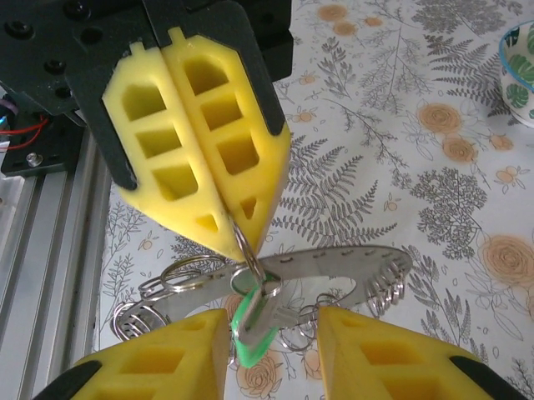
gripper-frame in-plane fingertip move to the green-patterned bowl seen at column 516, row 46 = 23.0 cm to the right and 7.4 cm up.
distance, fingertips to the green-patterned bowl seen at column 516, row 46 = 35.5 cm.
